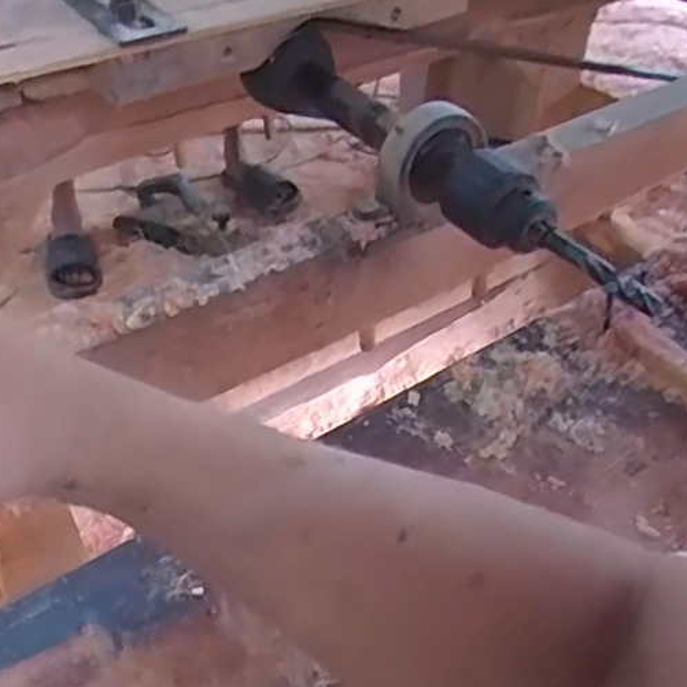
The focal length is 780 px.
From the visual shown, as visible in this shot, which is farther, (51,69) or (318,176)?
(318,176)

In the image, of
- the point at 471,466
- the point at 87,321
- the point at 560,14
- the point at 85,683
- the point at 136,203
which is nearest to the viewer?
the point at 85,683

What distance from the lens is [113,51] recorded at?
652mm

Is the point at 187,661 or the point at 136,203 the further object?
the point at 136,203

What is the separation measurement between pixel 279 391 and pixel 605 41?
5.367ft

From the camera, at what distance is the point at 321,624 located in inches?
11.31

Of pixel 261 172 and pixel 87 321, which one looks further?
pixel 261 172

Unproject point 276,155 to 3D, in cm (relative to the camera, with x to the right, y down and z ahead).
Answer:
(-17.8, -49.7, 207.6)

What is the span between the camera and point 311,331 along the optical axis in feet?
2.23

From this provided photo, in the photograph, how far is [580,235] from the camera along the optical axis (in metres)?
1.51

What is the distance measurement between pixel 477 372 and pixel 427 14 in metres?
0.45

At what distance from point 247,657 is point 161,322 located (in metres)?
0.27

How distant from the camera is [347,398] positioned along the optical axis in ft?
4.64

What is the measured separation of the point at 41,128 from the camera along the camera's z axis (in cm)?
83.6

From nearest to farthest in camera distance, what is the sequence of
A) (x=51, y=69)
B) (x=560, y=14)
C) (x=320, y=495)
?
(x=320, y=495) < (x=51, y=69) < (x=560, y=14)

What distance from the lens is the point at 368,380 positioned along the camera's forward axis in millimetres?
1458

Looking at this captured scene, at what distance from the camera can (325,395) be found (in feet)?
4.63

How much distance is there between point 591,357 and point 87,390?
1.282ft

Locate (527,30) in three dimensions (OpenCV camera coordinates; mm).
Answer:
(294, -501, 1275)

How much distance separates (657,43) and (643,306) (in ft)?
7.05

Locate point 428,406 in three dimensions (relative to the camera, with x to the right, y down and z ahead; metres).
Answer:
(0.055, 0.041, 0.512)

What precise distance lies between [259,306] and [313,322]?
0.219ft

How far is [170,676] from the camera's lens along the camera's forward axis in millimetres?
382
